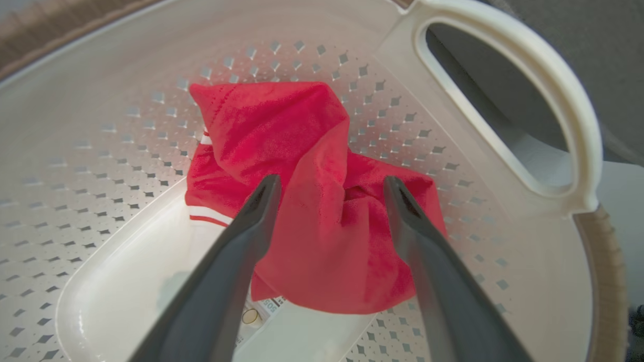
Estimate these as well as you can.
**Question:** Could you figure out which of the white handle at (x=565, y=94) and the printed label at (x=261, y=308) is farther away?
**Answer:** printed label

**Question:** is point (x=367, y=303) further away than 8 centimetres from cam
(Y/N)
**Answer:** Y.

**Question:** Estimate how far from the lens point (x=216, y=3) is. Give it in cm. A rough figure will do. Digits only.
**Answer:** 9

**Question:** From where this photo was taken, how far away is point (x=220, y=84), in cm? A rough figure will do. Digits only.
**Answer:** 13

